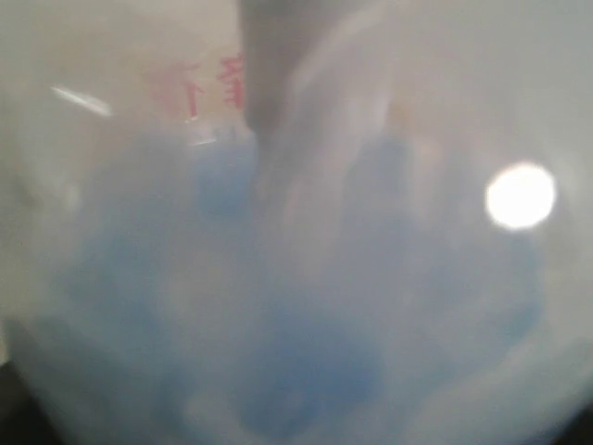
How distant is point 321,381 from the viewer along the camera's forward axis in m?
0.077
